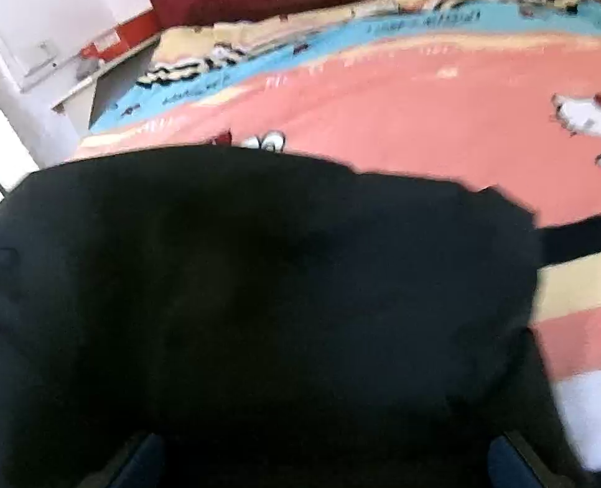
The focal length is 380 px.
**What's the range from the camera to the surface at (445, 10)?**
782mm

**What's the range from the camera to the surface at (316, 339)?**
115mm

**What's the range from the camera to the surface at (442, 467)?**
103mm

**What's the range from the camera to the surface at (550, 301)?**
187mm

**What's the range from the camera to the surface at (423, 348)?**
113mm

